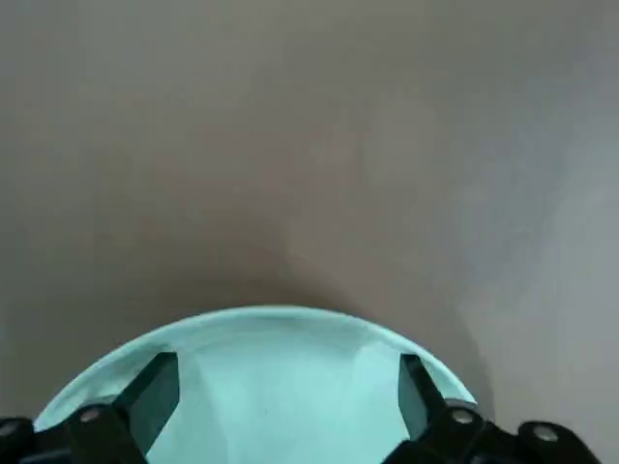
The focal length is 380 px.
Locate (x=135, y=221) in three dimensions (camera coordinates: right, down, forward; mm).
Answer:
(-63, -6, 135)

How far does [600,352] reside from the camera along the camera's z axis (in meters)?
0.175

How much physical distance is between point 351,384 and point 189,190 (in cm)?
10.2

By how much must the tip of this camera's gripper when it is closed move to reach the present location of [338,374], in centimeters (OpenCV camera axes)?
(1.9, 0.7, 0.0)

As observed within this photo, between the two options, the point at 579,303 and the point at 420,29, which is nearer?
the point at 420,29

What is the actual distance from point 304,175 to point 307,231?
22 mm

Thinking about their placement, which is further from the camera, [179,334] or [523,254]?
[523,254]

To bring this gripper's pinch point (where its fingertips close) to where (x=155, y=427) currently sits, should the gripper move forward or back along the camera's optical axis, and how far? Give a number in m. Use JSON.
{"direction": "back", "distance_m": 0.036}

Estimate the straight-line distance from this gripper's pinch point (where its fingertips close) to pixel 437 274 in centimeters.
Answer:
7.0

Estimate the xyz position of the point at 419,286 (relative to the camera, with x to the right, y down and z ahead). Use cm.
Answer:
(4.5, 2.1, 15.7)

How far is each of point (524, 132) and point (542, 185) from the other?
0.077 ft

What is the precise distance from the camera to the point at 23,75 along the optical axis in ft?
0.398

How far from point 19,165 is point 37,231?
0.023 m

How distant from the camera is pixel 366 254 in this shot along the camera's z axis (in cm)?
15.0

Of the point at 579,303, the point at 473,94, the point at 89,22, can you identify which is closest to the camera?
the point at 89,22

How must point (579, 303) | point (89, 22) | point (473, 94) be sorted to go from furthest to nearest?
1. point (579, 303)
2. point (473, 94)
3. point (89, 22)

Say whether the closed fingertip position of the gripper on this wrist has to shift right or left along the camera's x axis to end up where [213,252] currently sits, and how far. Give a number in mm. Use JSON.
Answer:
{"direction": "left", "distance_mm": 29}

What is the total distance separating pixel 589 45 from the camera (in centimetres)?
14.5

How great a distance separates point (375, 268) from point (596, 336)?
11.4cm

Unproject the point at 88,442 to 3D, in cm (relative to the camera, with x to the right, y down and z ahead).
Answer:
(-4.9, 4.5, 8.2)

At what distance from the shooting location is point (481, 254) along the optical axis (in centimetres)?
15.7

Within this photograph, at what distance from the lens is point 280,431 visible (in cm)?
16.2

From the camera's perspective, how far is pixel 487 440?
0.091 meters

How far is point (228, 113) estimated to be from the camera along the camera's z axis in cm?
13.2

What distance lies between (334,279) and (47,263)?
4.18 inches

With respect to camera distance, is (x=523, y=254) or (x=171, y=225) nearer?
(x=171, y=225)

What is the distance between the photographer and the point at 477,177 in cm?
15.0
